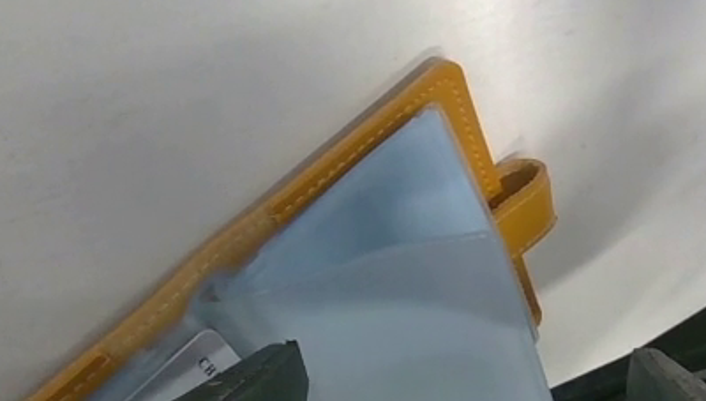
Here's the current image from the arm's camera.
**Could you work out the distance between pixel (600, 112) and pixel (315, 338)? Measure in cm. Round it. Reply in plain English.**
The distance is about 12 centimetres.

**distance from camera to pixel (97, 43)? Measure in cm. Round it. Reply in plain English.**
The depth is 14 centimetres.

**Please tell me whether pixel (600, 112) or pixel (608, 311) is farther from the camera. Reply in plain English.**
Pixel (608, 311) is the more distant one.

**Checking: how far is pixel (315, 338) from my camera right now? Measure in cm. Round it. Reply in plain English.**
18 centimetres, roughly.

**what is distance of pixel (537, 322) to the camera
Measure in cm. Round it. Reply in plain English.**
About 25 centimetres from the camera.

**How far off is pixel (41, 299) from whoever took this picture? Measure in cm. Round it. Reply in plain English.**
It's about 15 centimetres away.

